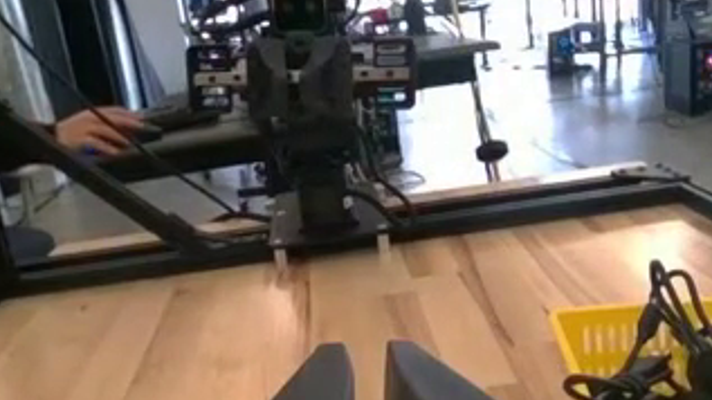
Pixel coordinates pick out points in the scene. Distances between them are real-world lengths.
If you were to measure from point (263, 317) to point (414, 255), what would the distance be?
17.7 cm

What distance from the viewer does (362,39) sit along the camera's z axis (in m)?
0.599

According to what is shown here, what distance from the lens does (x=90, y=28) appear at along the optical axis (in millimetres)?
4636

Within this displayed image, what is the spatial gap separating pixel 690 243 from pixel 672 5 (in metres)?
4.681

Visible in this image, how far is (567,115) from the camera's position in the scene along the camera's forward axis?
4747 mm

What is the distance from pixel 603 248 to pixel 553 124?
4.079m

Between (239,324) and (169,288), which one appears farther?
(169,288)

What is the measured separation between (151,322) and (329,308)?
16.2 cm

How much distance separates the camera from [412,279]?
0.665m

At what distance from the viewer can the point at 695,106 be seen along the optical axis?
187.91 inches

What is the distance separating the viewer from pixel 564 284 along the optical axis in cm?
61.4

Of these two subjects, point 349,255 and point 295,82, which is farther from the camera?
point 349,255

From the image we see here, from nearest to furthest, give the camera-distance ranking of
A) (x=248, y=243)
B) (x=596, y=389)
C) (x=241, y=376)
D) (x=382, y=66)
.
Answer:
1. (x=596, y=389)
2. (x=241, y=376)
3. (x=382, y=66)
4. (x=248, y=243)

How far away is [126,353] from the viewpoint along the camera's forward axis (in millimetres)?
582

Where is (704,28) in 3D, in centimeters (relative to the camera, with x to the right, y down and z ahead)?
(213.0, -104.9, 471.8)

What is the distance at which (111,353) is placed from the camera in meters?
0.585

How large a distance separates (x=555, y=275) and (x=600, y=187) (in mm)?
223

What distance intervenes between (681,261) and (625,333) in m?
0.231

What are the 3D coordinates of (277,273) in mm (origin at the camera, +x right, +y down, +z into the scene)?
(-80, 74, 728)

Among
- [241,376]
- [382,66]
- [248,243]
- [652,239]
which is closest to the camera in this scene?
[241,376]

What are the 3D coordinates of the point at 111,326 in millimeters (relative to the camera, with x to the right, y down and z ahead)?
(-224, 116, 644)

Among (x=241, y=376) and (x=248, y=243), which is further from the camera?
(x=248, y=243)

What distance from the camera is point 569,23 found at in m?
4.969
